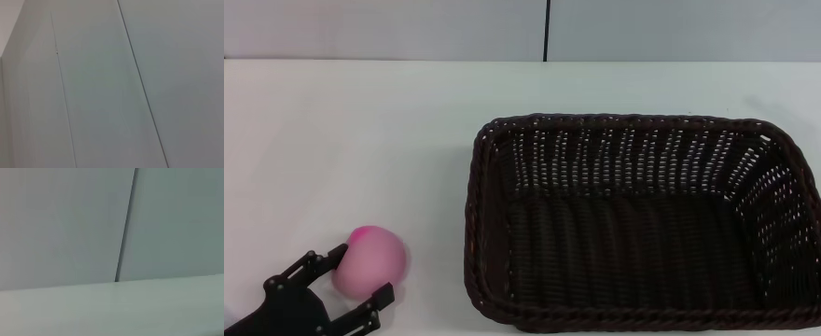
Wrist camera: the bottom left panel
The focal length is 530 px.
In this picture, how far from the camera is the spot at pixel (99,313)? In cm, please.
Roughly 51.3cm
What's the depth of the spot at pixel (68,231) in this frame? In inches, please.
Roughly 21.0in
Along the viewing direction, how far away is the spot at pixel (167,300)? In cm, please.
Roughly 57.5cm
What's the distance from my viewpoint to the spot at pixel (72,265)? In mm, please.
Roughly 552mm
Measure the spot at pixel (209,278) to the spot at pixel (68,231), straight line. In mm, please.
Roughly 223mm
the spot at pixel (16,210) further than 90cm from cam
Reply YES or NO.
NO
